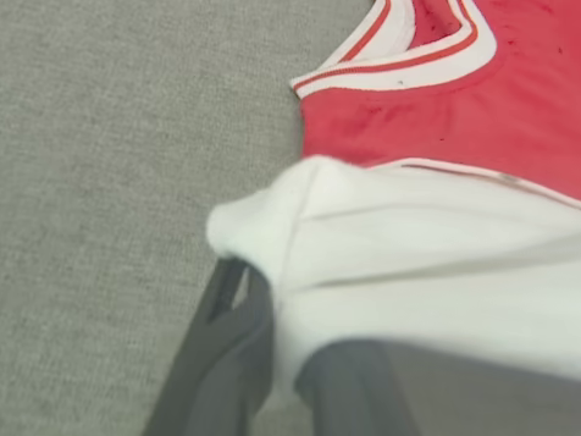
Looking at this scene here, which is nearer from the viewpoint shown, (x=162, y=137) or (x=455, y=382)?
(x=455, y=382)

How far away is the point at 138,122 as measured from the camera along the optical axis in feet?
0.711

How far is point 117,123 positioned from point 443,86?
0.428 ft

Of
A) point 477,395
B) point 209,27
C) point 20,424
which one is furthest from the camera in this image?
point 209,27

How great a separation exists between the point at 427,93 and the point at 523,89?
0.043 meters

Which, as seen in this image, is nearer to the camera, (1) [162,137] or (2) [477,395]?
(2) [477,395]

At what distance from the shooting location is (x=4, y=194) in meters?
0.190

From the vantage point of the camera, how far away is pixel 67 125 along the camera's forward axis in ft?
0.690

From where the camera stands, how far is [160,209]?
0.644 feet

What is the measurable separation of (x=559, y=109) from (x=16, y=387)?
0.714ft

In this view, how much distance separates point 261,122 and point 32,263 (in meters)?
0.095

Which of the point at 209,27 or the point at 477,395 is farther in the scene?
the point at 209,27

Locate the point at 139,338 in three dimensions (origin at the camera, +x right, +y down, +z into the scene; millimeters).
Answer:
(-42, 33, 171)

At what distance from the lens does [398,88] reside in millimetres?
240

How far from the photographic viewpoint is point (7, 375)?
0.522 ft

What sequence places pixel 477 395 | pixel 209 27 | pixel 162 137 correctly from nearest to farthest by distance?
pixel 477 395, pixel 162 137, pixel 209 27

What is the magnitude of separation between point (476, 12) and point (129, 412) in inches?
9.29

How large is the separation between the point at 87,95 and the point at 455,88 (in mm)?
146

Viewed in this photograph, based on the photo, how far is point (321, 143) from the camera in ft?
0.721

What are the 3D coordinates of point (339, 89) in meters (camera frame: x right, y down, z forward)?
(0.020, -0.051, 0.235)

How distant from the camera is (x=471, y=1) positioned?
29.0cm

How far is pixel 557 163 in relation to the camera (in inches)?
8.75

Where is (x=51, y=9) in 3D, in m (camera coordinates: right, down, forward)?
(-0.099, -0.087, 0.247)
